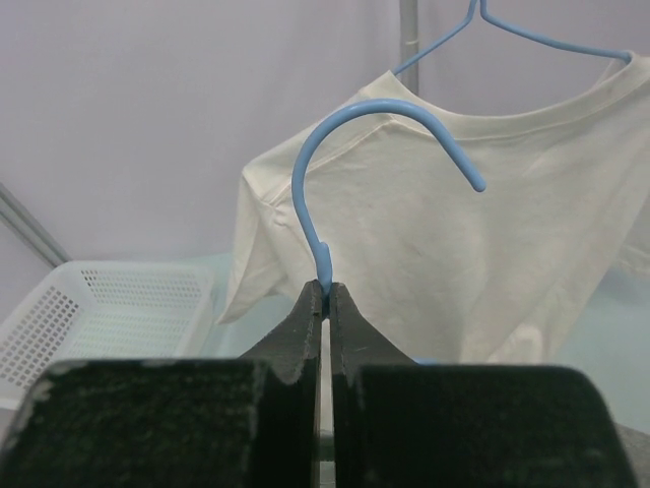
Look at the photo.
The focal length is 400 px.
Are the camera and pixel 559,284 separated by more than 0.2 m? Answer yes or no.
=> yes
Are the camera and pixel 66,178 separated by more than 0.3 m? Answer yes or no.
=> yes
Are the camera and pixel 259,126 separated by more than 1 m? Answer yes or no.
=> no
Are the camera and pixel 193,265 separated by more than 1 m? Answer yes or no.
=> no
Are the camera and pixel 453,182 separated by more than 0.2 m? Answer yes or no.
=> yes
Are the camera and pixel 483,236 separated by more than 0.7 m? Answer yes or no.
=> no
